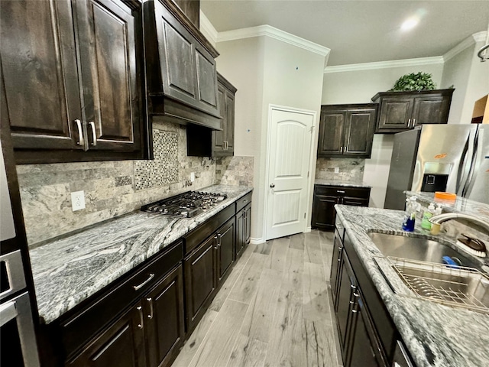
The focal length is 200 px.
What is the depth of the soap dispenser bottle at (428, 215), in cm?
153.2
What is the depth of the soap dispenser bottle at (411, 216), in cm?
150.9
